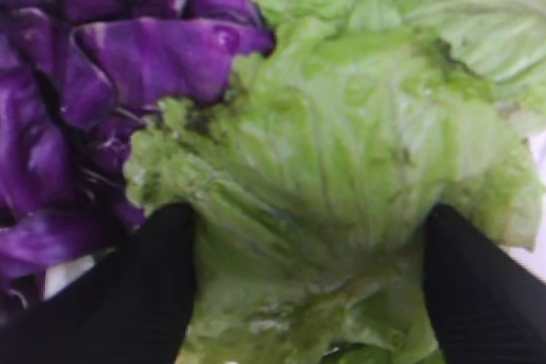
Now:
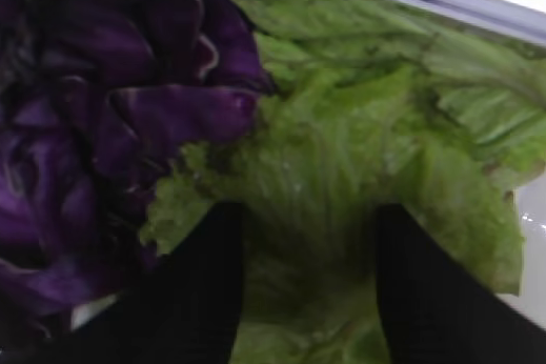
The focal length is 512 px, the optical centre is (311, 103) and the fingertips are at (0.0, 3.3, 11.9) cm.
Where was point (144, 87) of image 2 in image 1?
[113, 22]
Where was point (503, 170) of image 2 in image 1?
[522, 114]
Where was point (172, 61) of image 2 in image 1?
out of view
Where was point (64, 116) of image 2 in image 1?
[25, 57]
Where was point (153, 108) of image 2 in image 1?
[124, 48]
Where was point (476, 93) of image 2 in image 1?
[495, 22]
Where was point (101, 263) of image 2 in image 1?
[76, 221]
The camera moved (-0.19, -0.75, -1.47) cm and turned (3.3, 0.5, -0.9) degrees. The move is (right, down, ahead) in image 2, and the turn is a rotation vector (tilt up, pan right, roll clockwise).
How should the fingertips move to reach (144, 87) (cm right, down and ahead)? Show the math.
Match in image 1: (113, 22)
Lens distortion: small
Without the rotation = (113, 22) rotated by (-3.3, -0.5, 0.9) degrees = (110, 49)
Parallax in y = 49 - 87 = -38 px
Pixels from centre = 49 - 103 = -54 px
Depth = (focal length * move down - pixels from centre * move ahead) / parallax = (512 * (-0.75) - (-54) * (-1.47)) / (-38) = (-384 - 79.38) / (-38) = -463.38 / (-38) = 12.2 cm
Right of the camera = (x - centre x) * depth / focal length = (144 - 311) * 12.2 / 512 = -4.0 cm
Down from the camera = (y - centre y) * depth / focal length = (87 - 103) * 12.2 / 512 = -0.4 cm
Offset = (right, down, depth) - fingertips = (-4.0, -0.4, 12.2) - (0.0, 3.3, 11.9) = (-4.0, -3.7, 0.3) cm
Between the fingers? no
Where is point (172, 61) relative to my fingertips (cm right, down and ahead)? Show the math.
Match in image 1: out of view, so can't triangulate
Depth ~ 11.6 cm
Right of the camera = (x - centre x) * depth / focal length = (172 - 311) * 11.6 / 512 = -3.1 cm
Down from the camera = (y - centre y) * depth / focal length = (61 - 103) * 11.6 / 512 = -1.0 cm
Offset = (right, down, depth) - fingertips = (-3.1, -1.0, 11.6) - (0.0, 3.3, 11.9) = (-3.1, -4.3, -0.3) cm
Between the fingers? no
